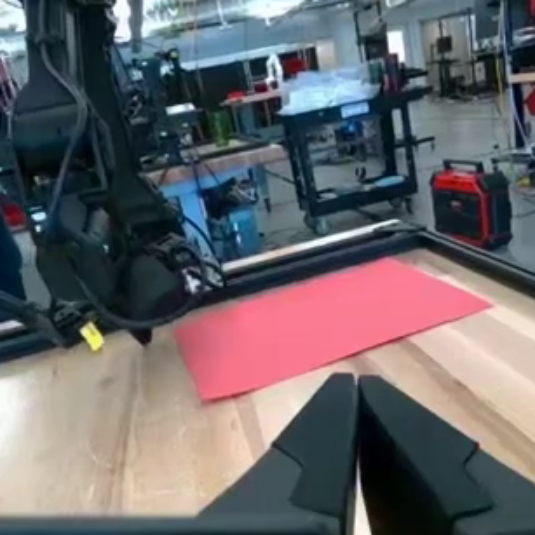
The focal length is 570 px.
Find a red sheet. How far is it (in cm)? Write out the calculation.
Position in the image: (288, 331)
Opposite edges: (187, 365), (440, 281)
Span in pixels = √((440 - 187)² + (365 - 281)²) = 267 px
True span ≈ 29.8 cm
Distance = focal length × true span / span in pixels = 570 × 29.8 / 267 = 63.6 cm
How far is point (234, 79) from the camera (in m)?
3.761
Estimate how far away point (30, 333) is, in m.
0.734
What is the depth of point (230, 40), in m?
4.023
